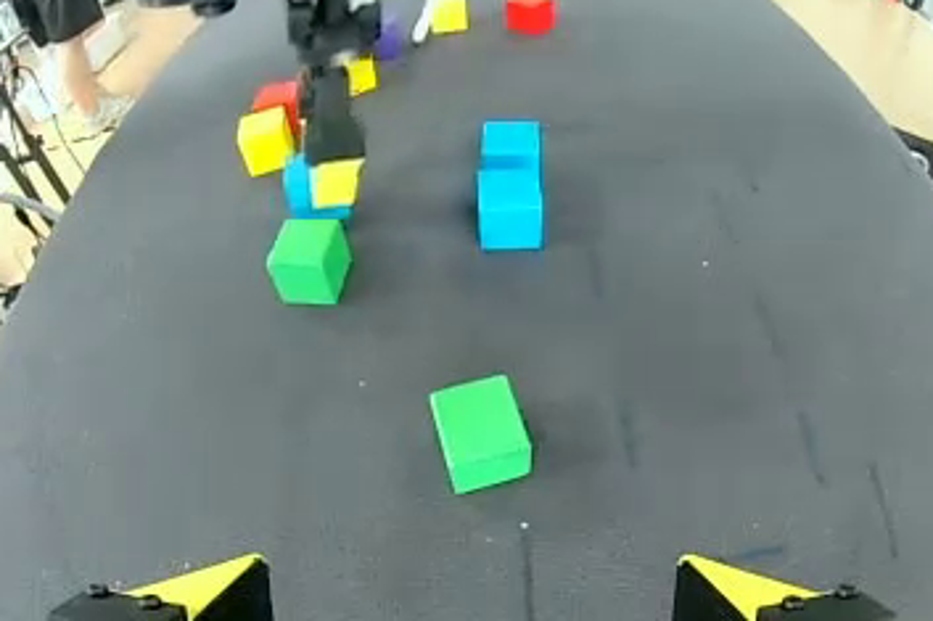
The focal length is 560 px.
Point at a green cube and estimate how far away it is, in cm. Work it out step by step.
Pixel: (479, 421)
Edges: (469, 384), (496, 484)
Size in the image = sqrt((496 - 469)^2 + (484 - 384)^2) = 104 px
Actual size: about 3.8 cm
Distance from the camera = focal length * actual size / size in the image = 560 * 3.8 / 104 = 20.5 cm
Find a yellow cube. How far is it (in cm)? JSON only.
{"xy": [268, 138], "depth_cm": 30.6}
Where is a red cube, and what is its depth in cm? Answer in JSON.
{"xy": [532, 11], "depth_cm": 39.6}
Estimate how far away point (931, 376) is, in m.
0.23
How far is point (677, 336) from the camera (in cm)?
24.9
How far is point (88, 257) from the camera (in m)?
0.30
